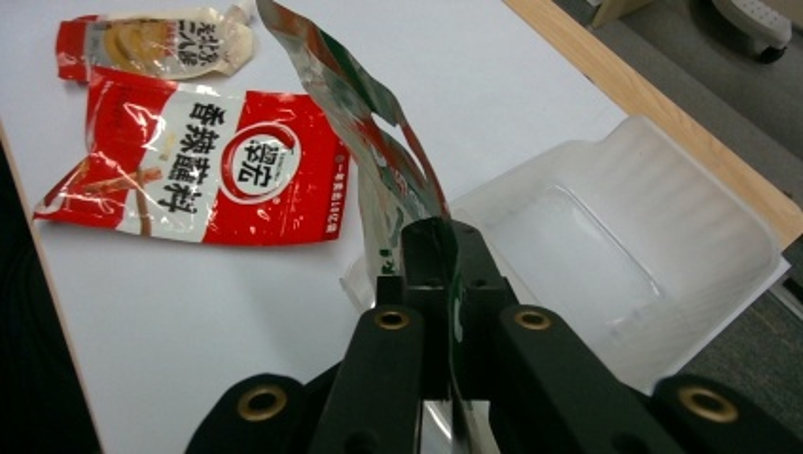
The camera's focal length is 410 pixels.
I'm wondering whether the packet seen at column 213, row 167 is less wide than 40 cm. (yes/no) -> Yes
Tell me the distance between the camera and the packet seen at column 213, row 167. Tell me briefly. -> The depth is 32.6 cm.
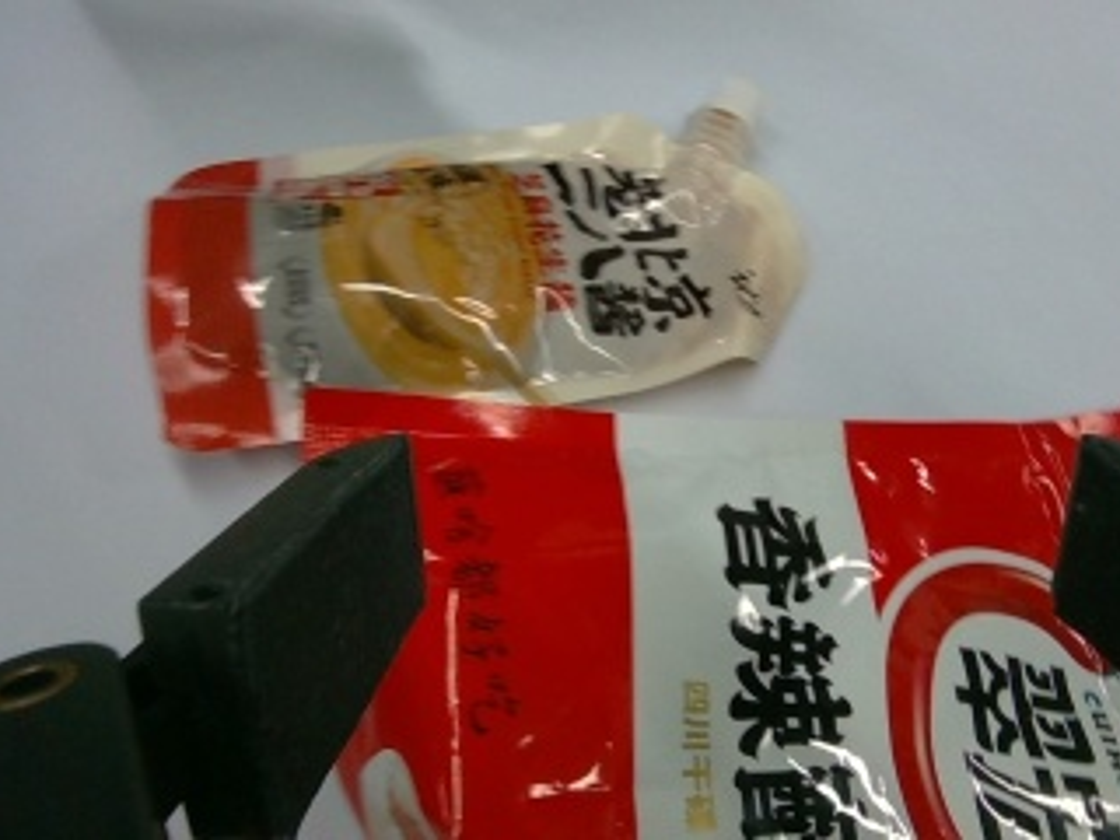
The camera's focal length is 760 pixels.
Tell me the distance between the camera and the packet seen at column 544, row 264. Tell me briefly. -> The depth is 18.9 cm.
